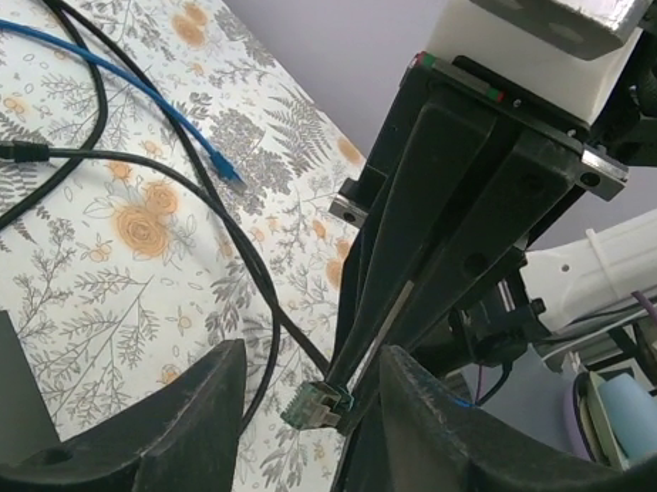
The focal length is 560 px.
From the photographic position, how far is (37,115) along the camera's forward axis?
1.319 ft

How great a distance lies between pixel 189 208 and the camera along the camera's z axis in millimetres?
466

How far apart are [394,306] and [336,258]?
15.11 inches

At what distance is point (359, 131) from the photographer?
773mm

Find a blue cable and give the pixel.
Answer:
(86,54)

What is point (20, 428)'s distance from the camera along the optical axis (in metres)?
0.264

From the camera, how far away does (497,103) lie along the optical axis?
0.177 m

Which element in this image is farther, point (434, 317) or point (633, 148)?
point (633, 148)

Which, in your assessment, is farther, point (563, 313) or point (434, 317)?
point (563, 313)

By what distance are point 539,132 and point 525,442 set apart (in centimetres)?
11.9

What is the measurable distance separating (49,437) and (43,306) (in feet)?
0.298

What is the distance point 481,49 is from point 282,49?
1.962 ft

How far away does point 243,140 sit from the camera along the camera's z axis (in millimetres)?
572

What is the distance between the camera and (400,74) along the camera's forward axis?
2.369 ft

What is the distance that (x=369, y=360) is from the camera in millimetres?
202

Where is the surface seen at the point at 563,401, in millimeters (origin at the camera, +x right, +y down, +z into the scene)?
(346, 229, 809)

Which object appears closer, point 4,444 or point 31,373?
point 4,444

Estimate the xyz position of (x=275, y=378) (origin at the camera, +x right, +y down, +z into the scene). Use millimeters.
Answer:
(-42, 105, 436)
